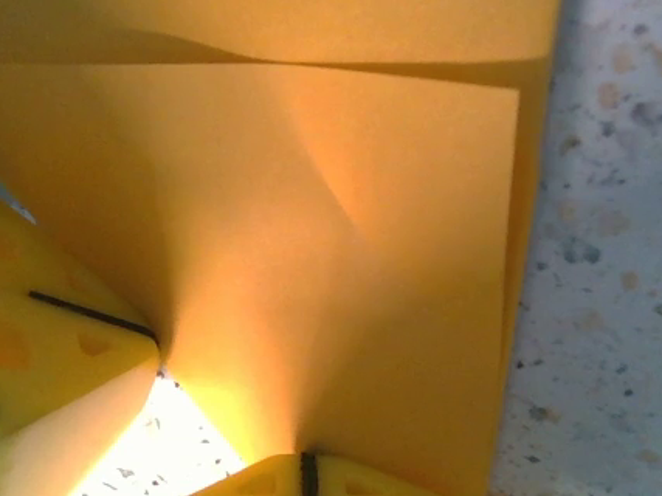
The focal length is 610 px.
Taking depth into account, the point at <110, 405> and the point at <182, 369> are 15 mm apart.
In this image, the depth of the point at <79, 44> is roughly 77 mm.
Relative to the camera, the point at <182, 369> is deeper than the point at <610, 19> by 38 mm.
